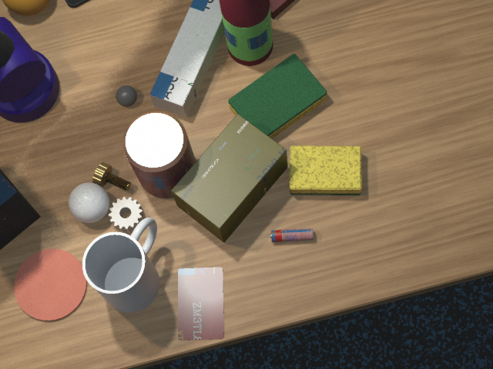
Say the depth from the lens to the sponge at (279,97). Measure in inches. Its depth is about 47.4 inches.
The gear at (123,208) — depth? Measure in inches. I'd say 46.5 inches.
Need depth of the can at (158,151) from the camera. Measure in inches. About 43.3 inches.
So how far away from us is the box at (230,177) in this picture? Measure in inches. Looks like 44.6 inches.
